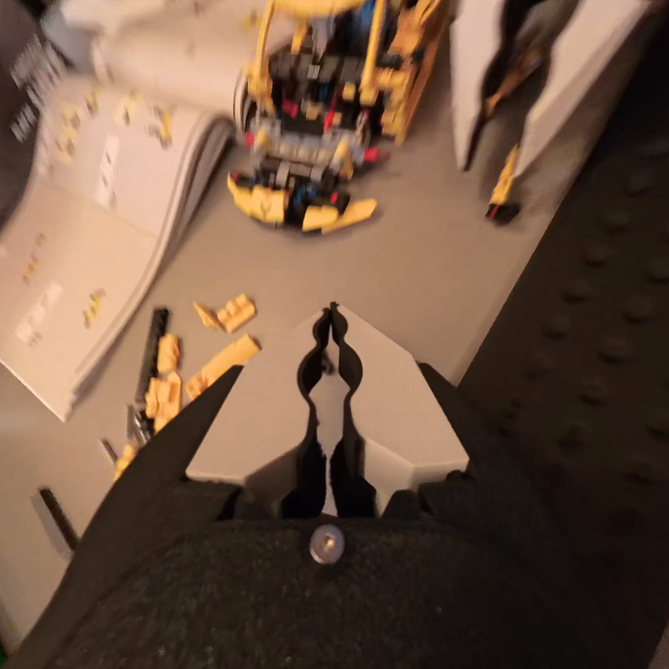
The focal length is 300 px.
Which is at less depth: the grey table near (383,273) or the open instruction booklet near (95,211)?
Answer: the grey table
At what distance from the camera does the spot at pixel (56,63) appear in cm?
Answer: about 30.3 cm
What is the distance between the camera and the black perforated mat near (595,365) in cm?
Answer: about 13.5 cm
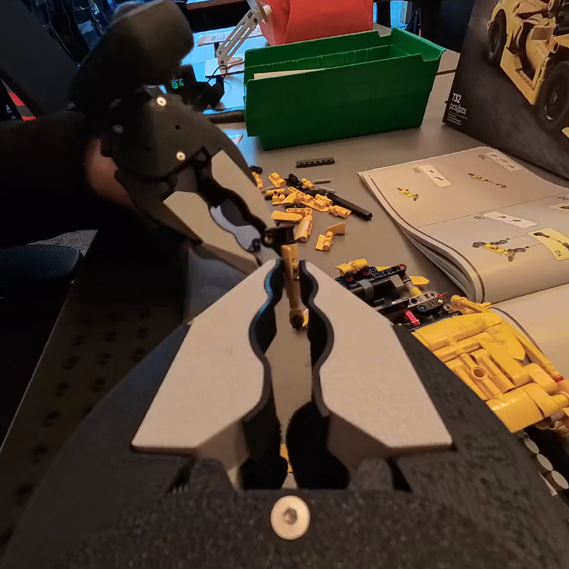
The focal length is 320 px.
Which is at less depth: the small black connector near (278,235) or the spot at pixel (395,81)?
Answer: the small black connector near (278,235)
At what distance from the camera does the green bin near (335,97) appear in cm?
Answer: about 47.9 cm
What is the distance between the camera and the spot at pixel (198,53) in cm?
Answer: about 120.7 cm
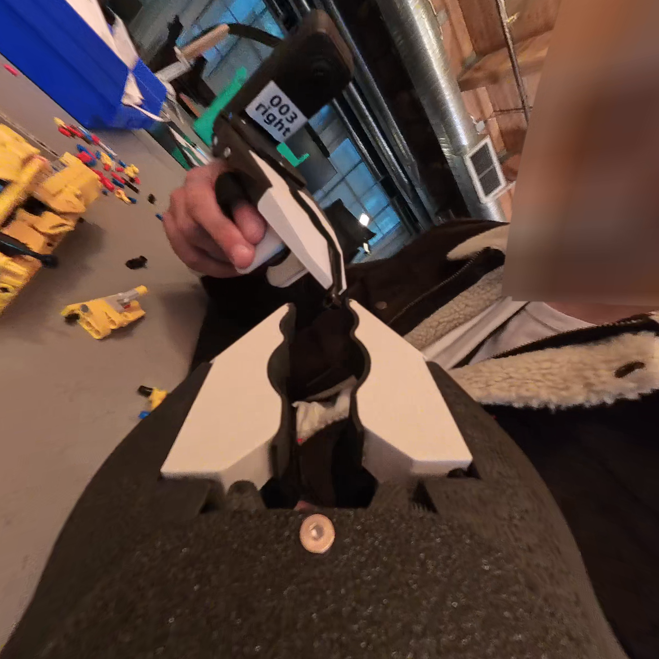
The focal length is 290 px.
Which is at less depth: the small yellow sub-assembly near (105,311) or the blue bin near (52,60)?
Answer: the small yellow sub-assembly
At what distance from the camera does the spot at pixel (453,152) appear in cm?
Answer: about 364.8 cm
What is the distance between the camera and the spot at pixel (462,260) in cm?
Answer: about 35.8 cm
